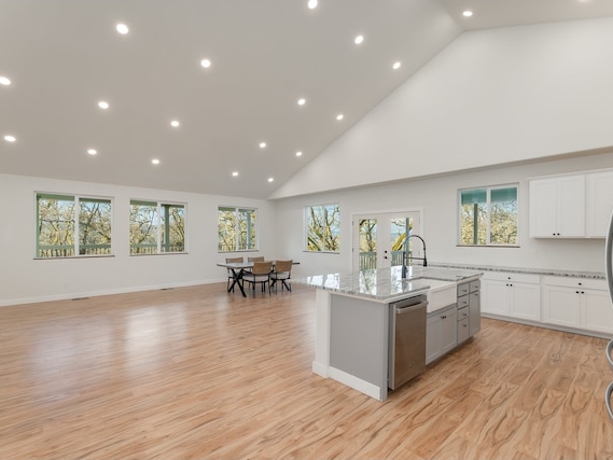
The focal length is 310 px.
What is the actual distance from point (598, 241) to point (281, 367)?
5014 mm

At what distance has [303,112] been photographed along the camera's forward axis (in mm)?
6230

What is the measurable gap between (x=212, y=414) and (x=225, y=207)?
7548 millimetres

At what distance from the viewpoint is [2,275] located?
575cm

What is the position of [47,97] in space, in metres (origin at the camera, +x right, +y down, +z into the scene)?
(-3.84, -1.96, 4.34)

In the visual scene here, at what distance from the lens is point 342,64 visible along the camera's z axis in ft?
17.2

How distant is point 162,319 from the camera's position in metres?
5.01

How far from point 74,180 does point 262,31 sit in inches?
213

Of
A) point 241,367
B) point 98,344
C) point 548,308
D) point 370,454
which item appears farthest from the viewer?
point 548,308

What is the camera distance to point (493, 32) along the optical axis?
5.18 m

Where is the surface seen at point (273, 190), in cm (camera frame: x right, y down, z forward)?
(-108, -126, 965)

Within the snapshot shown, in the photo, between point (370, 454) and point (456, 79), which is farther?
point (456, 79)

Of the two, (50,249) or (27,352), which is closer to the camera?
(27,352)

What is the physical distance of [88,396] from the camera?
101 inches

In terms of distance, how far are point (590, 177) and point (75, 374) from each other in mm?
6853

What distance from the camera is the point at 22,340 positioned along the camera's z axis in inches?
153

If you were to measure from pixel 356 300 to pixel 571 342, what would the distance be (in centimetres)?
348

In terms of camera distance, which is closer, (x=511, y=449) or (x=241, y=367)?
(x=511, y=449)

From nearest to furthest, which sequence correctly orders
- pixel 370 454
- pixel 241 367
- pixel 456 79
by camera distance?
pixel 370 454, pixel 241 367, pixel 456 79

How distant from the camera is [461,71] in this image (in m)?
5.51

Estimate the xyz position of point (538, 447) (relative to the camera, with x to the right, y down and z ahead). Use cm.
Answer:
(153, 145, 212)

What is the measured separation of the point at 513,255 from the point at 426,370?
342 cm

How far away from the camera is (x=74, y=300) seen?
635cm
